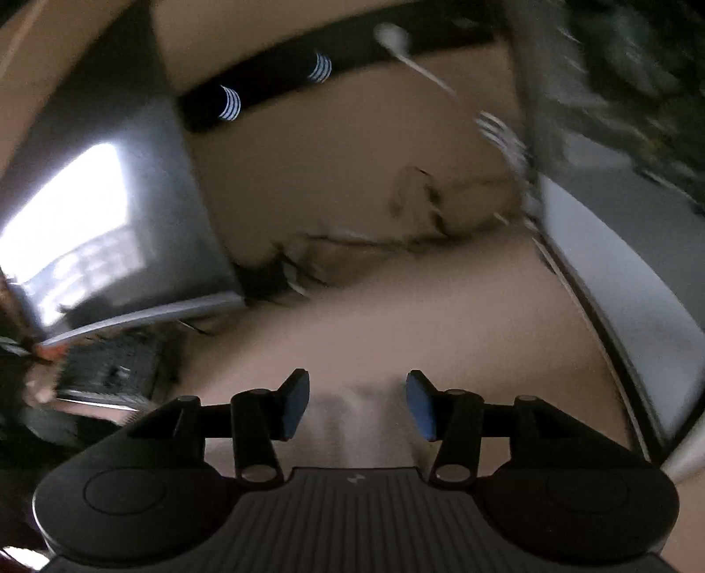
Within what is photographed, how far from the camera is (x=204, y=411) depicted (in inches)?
3.24

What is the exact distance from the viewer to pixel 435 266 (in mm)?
455

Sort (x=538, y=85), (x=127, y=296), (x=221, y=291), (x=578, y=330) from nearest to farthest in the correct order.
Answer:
(x=538, y=85) < (x=578, y=330) < (x=221, y=291) < (x=127, y=296)

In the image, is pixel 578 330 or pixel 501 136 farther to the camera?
pixel 501 136

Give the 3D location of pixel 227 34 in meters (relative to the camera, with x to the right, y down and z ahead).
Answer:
(-0.189, -0.395, 0.354)

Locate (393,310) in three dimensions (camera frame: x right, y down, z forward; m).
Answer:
(0.048, 0.016, 0.407)

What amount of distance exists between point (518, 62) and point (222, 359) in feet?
1.701

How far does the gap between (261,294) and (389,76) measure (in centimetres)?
38.3

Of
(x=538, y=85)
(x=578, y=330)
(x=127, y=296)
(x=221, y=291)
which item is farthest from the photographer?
(x=127, y=296)

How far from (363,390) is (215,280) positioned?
0.203 meters

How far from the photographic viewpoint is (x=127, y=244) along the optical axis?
1.194ft

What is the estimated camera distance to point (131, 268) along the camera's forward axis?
384mm

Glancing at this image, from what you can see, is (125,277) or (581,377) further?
(125,277)

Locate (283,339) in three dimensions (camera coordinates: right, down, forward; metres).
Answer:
(-0.092, 0.055, 0.428)

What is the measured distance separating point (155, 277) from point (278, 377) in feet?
0.685

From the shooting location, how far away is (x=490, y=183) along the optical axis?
42.1cm

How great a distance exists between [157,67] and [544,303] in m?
0.494

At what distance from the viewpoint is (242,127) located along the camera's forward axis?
444mm

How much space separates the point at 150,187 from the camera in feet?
1.029

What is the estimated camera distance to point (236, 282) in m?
0.352

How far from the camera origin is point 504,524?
40 mm

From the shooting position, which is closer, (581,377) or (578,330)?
(581,377)

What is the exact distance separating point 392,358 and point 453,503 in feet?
0.970
